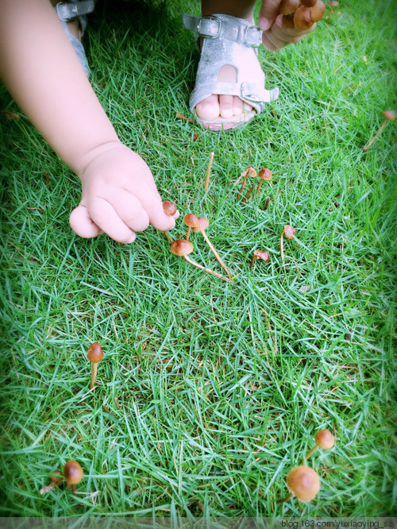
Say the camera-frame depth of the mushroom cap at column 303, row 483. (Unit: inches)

8.3 in

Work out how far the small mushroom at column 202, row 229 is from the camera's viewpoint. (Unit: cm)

29.6 cm

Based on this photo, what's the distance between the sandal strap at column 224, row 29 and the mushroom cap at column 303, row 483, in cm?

35.2 cm

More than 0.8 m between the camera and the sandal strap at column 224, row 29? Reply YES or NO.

NO

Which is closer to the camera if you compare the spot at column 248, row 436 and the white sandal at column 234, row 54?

the spot at column 248, row 436

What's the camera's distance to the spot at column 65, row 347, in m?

0.275 m

